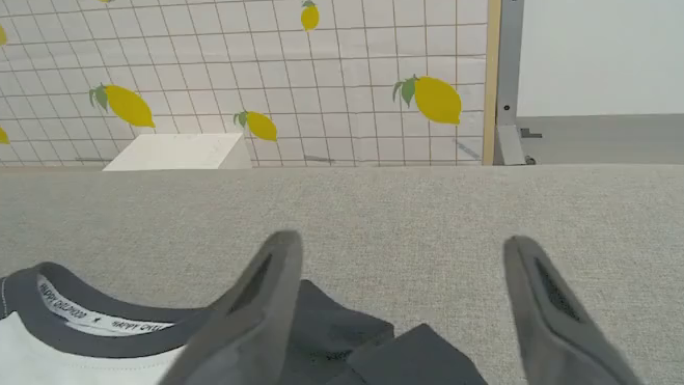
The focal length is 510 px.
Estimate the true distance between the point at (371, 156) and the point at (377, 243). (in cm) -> 62.0 centimeters
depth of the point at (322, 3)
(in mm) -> 819 millimeters
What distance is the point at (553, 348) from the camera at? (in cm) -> 7.9 centimeters
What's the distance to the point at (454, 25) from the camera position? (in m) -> 0.792 meters
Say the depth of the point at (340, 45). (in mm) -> 851 millimeters
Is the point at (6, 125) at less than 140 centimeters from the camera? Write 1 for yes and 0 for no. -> 1
